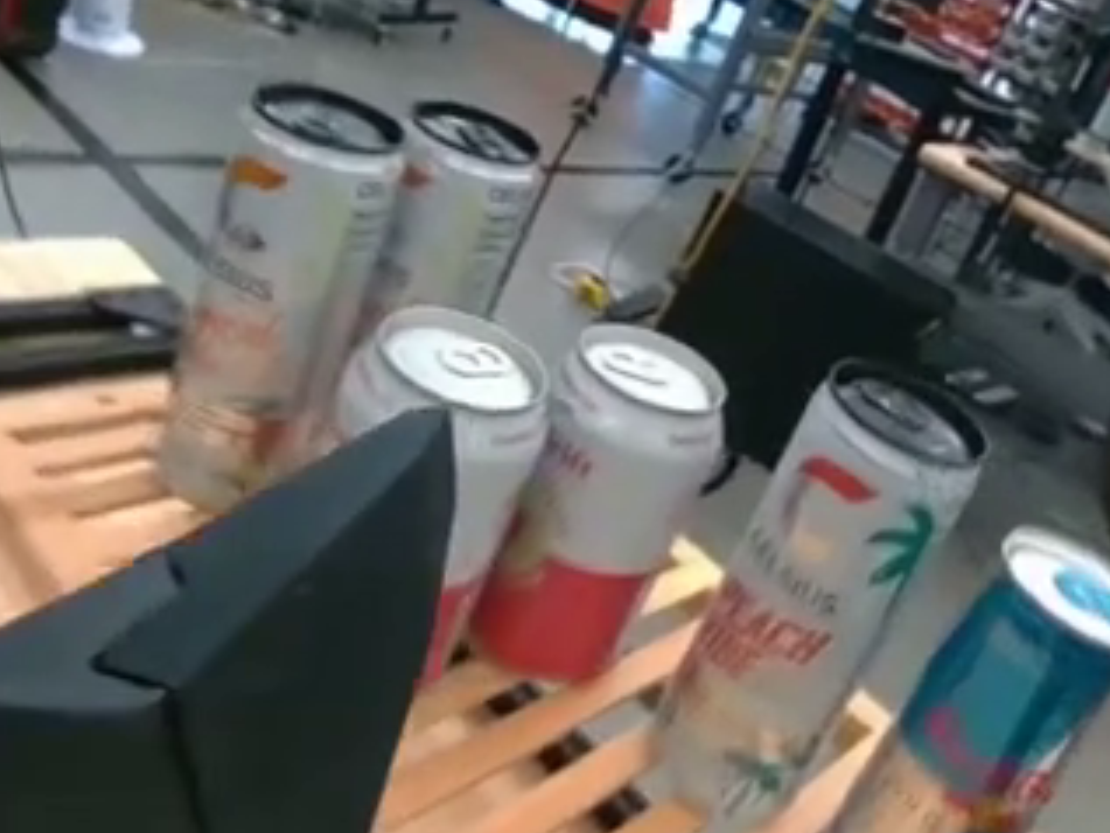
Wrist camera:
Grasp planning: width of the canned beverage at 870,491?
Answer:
0.052 m, roughly.
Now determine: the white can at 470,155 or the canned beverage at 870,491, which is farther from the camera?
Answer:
The white can is further away.
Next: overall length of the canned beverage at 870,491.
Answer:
I make the canned beverage at 870,491 about 0.167 m.
